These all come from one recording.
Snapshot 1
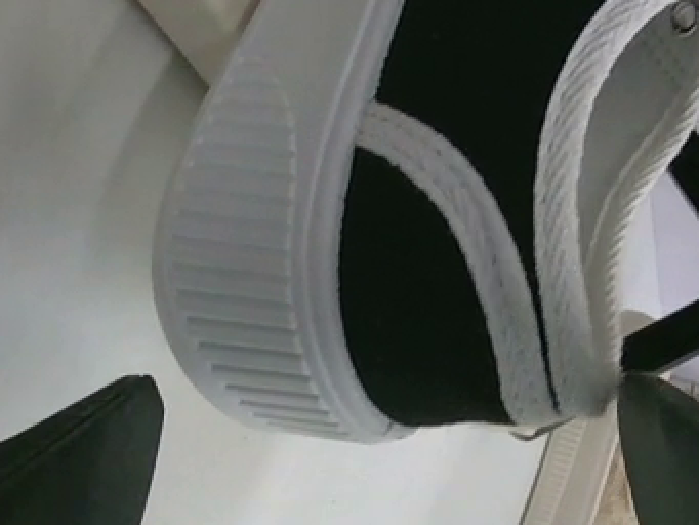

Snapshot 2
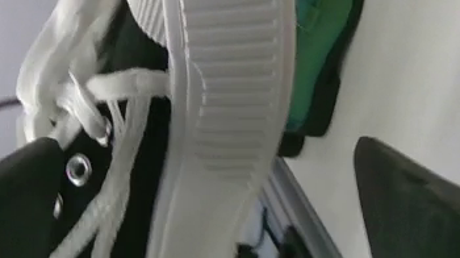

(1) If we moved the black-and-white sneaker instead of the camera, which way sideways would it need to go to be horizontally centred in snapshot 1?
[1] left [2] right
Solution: 1
